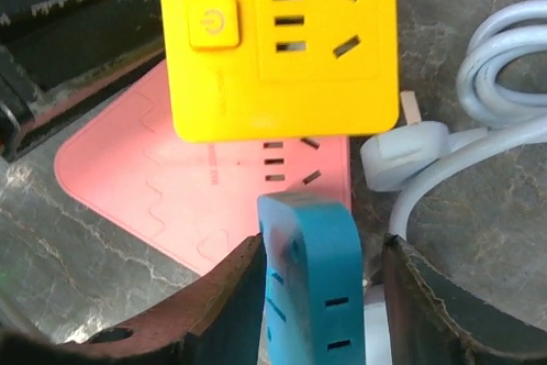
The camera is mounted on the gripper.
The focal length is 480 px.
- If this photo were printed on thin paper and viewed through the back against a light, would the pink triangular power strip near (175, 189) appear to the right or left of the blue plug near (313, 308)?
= right
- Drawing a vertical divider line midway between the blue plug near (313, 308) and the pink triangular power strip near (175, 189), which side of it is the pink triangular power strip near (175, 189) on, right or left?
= left
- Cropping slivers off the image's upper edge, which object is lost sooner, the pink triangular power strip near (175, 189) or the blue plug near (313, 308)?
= the pink triangular power strip
